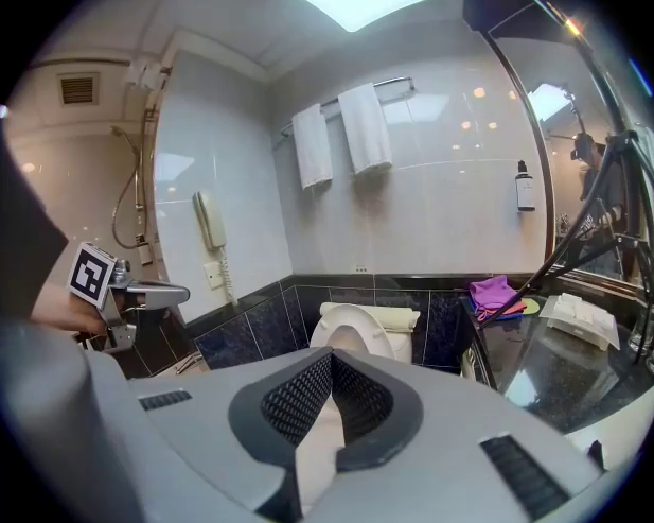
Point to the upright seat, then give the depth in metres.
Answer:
[352, 334], 0.527 metres

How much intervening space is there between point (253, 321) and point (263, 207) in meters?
0.537

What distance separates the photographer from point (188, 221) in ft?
1.470

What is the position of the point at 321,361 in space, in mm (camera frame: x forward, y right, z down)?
(93, -4, 64)

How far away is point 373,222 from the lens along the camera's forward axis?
610mm

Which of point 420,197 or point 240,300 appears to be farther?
point 240,300

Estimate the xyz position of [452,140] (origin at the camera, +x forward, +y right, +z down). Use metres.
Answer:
(0.392, 0.425, -0.422)

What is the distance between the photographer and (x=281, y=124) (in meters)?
0.700

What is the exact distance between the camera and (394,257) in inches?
23.65

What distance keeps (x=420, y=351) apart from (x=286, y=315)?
0.704 meters

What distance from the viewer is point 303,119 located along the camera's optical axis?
549 millimetres

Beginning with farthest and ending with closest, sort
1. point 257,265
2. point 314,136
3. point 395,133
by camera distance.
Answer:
point 257,265, point 314,136, point 395,133

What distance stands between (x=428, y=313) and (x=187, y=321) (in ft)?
2.986

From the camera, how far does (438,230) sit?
498 mm

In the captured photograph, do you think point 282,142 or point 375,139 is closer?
point 375,139

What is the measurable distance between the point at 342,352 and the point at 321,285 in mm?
717

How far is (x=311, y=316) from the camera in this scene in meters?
0.910

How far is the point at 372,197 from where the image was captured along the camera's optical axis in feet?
1.929
